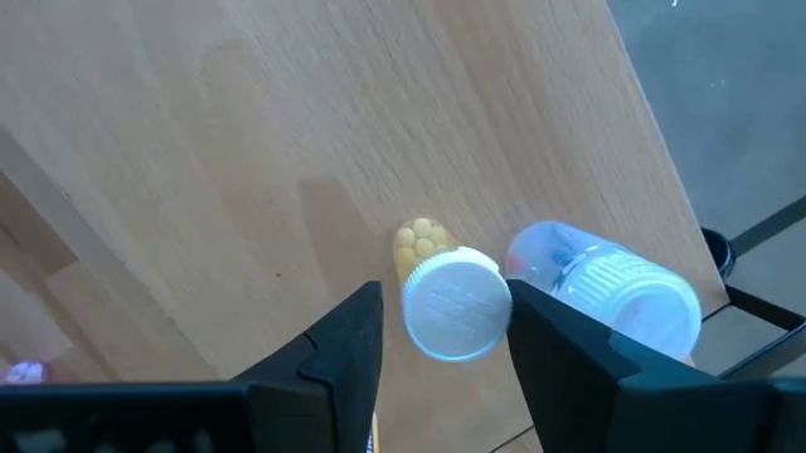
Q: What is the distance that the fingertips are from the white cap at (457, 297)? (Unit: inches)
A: The fingertips are 0.6 inches from the white cap at (457, 297).
